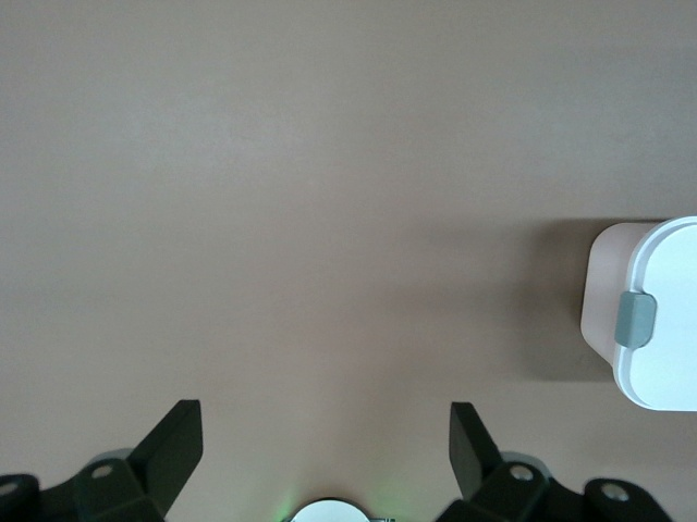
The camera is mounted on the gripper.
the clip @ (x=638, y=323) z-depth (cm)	47.6
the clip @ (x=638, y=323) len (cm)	6.8
